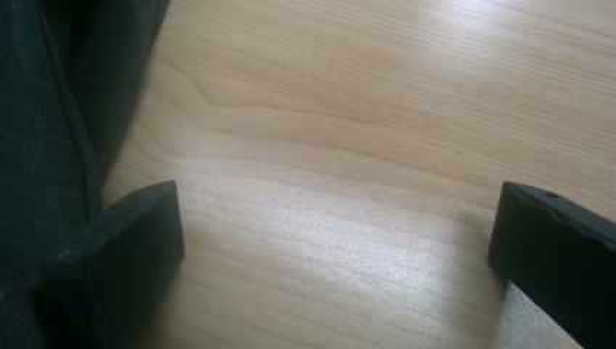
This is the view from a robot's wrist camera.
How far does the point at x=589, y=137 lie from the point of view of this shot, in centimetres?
11.7
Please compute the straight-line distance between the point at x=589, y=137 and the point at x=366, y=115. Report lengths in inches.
3.3
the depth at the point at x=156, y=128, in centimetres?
11.8
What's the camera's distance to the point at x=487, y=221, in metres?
0.104
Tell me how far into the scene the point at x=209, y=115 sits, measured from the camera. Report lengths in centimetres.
12.1
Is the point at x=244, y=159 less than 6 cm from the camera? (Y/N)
N.
